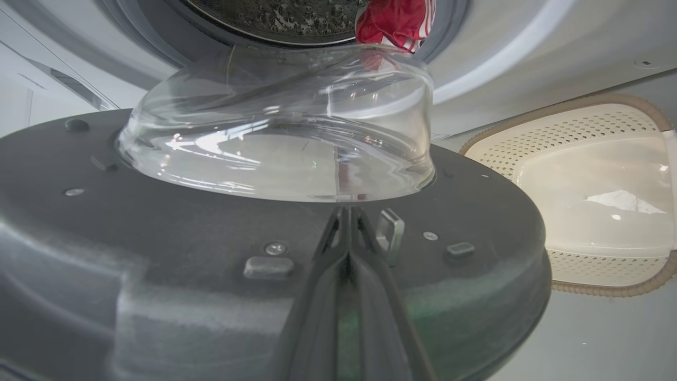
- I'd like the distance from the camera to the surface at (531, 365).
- Roughly 43.0cm
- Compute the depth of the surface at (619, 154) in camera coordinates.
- Roughly 31.4cm
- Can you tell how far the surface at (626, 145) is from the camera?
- Roughly 29.3cm
